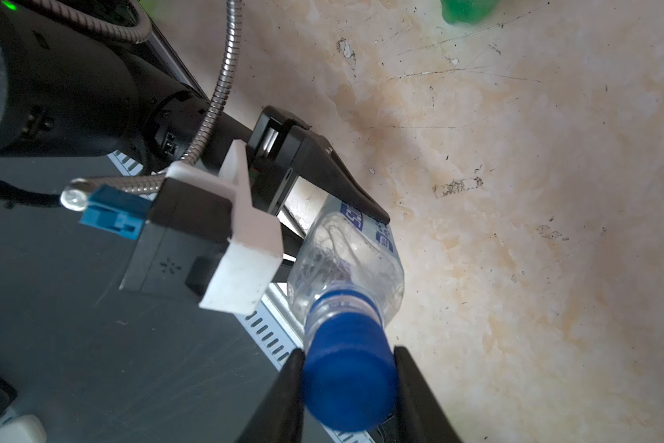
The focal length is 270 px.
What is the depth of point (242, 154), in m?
0.151
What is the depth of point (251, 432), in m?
0.061
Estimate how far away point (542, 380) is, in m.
0.357
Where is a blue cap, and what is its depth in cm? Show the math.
Location: (348, 372)
Opposite edges: (302, 372), (396, 372)
Size in the image = 396 − 302 = 94 px
Real size ≈ 2.6 cm
Distance from the camera = focal length × real size ÷ size in the image = 270 × 2.6 ÷ 94 = 7.5 cm
